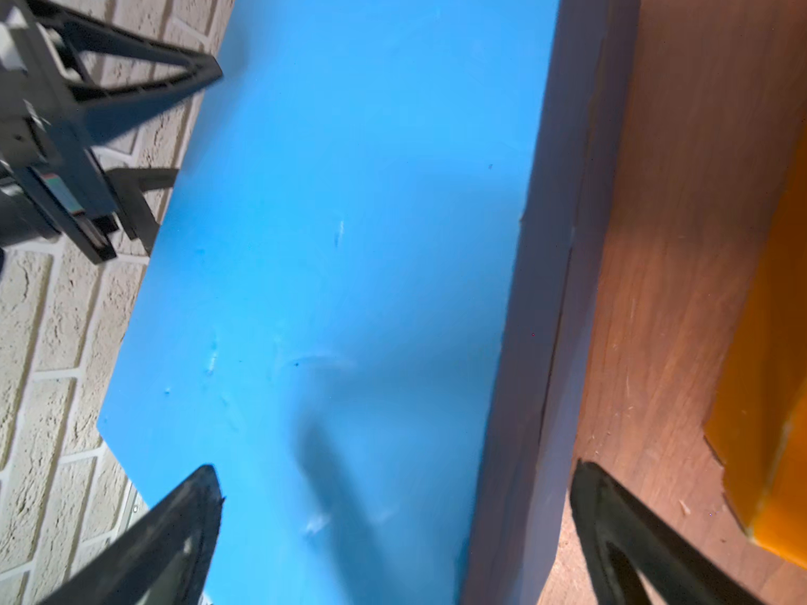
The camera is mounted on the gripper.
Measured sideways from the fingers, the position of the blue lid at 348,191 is 1.9 cm left.
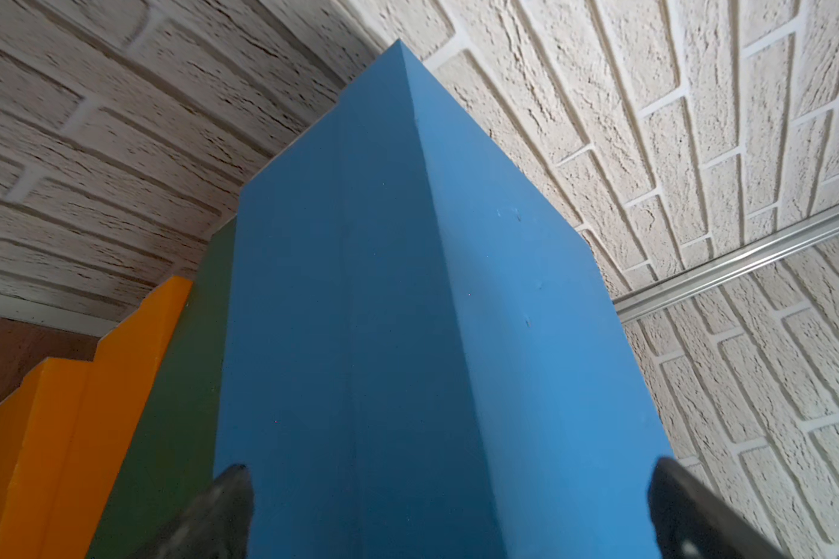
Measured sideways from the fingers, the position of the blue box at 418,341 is 1.1 cm left.
